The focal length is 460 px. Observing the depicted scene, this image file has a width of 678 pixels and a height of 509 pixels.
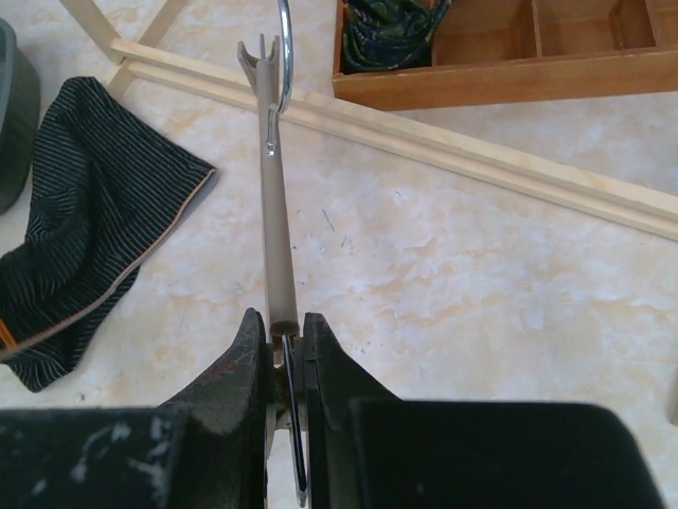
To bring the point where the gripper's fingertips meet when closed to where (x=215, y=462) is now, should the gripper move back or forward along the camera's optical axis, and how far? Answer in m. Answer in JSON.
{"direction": "back", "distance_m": 0.107}

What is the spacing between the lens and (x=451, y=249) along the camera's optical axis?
0.389m

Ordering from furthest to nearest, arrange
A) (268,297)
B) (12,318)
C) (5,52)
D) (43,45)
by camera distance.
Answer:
(43,45) → (5,52) → (12,318) → (268,297)

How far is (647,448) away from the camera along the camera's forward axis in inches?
12.63

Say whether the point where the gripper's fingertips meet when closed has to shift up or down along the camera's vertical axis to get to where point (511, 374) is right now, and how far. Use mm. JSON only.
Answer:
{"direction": "down", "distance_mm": 68}

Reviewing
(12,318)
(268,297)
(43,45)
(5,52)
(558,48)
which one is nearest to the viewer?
(268,297)

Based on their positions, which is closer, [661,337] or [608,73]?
[661,337]

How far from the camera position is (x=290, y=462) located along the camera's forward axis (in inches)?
13.73

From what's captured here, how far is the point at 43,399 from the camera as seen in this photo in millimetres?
395

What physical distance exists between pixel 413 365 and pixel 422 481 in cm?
34.1

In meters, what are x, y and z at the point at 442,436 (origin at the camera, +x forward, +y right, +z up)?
(0.034, 0.007, -0.013)

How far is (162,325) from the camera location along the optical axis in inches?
15.89

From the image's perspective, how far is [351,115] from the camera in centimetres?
40.9

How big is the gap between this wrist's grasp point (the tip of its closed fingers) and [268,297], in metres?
0.015

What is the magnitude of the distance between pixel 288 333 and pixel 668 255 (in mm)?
350

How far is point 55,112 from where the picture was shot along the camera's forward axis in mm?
476

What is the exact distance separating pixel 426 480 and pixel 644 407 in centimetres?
37.3

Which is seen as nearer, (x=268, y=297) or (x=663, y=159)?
(x=268, y=297)

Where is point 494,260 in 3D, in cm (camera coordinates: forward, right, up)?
(38.0, 12.5, -0.5)

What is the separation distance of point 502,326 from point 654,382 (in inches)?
4.14

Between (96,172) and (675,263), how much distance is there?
51.5 centimetres

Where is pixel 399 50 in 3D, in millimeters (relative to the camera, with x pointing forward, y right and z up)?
(393, 51, 173)

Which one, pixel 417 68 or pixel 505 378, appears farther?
pixel 417 68

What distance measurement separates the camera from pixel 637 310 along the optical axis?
352 mm

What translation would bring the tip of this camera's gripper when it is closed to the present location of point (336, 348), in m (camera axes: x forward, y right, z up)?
(-0.040, 0.014, -0.001)

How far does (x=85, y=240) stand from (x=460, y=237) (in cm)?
33.3

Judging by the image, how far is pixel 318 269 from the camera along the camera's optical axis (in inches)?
15.74
